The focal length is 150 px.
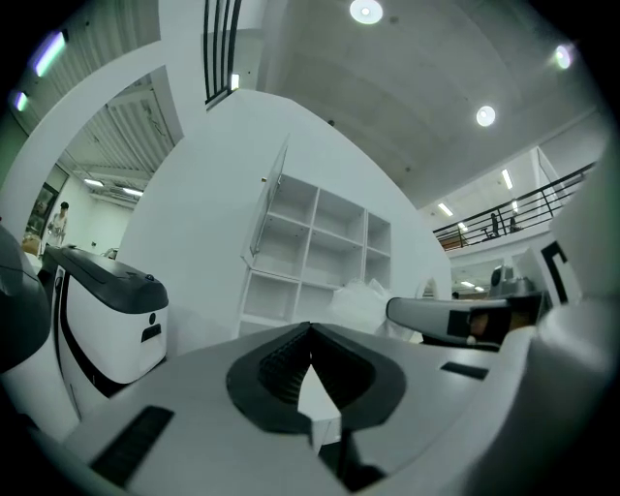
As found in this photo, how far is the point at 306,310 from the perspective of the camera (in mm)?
1029

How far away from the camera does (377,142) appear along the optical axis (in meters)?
3.74

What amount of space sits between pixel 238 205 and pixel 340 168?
3.861 ft

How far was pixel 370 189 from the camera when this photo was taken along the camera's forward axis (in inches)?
63.44

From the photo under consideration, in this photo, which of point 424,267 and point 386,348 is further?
point 424,267

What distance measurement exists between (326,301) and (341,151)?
1.74m

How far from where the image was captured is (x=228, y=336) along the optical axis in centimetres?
83.0

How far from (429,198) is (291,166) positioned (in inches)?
208.73

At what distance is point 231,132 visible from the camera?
1184 mm

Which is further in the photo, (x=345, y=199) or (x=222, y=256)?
(x=345, y=199)

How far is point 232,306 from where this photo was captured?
0.89 meters

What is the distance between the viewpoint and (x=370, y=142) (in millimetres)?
3785

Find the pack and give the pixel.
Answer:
[364,299]

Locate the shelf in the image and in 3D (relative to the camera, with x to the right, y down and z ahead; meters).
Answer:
(314, 243), at (0.045, -0.044, 1.142)

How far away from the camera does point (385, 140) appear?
3621 millimetres

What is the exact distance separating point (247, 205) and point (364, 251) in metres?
0.95

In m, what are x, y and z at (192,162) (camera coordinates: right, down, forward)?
(-1.045, -0.785, 0.999)

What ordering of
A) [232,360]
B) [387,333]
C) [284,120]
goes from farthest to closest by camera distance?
[284,120] → [387,333] → [232,360]

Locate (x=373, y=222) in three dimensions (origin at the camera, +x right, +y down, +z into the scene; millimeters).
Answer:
(573, -239, 1221)
